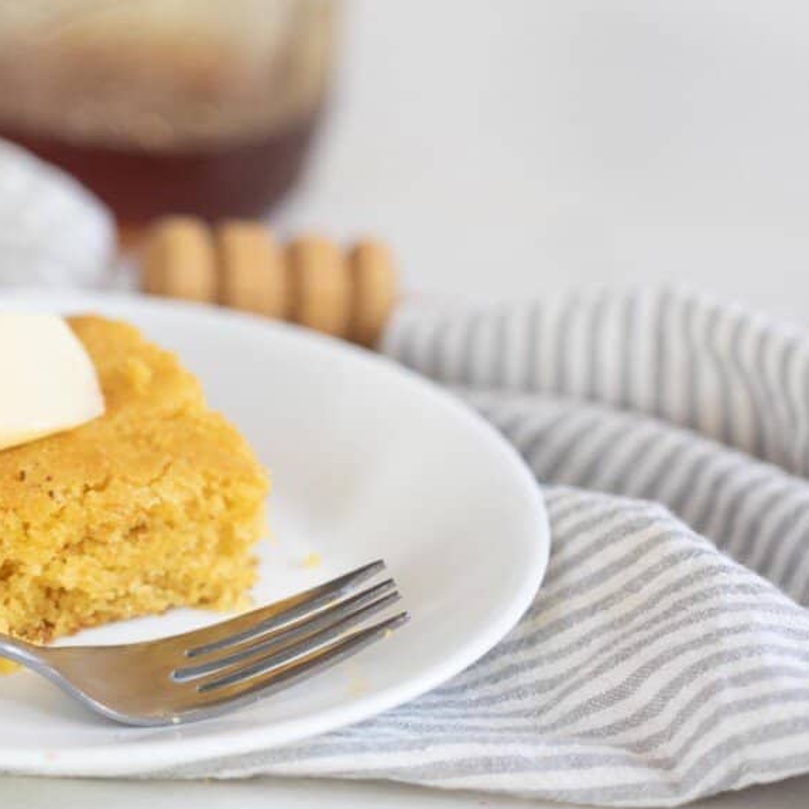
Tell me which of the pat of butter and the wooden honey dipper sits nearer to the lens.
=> The pat of butter
